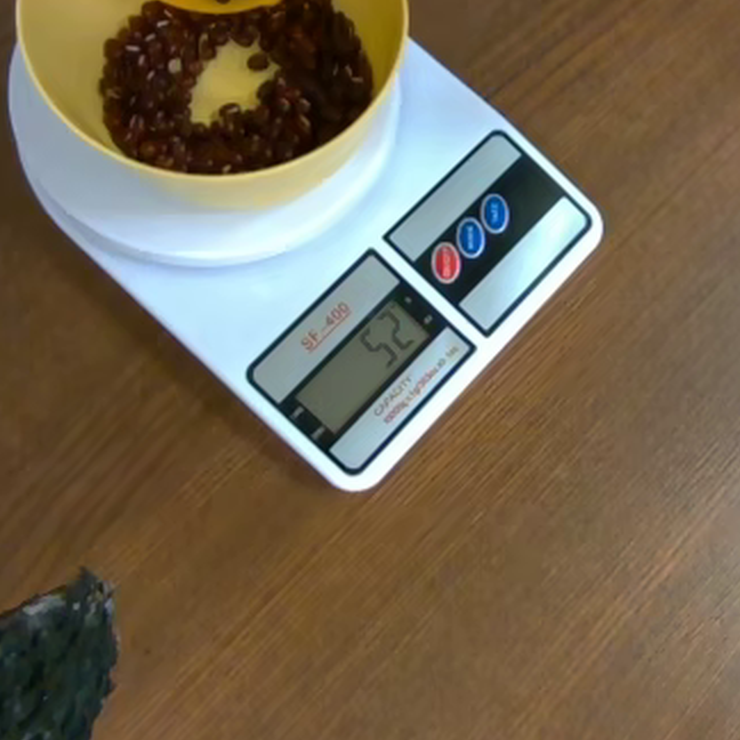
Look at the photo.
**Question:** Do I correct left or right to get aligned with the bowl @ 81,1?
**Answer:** Left

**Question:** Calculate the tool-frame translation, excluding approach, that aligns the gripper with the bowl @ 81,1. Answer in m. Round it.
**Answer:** 0.13 meters to the left and 0.08 meters up

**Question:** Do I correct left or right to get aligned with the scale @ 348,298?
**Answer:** Left

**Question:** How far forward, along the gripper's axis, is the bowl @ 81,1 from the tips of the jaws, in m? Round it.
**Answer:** Roughly 0.21 meters

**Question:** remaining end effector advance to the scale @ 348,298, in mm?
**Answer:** Roughly 192 millimeters

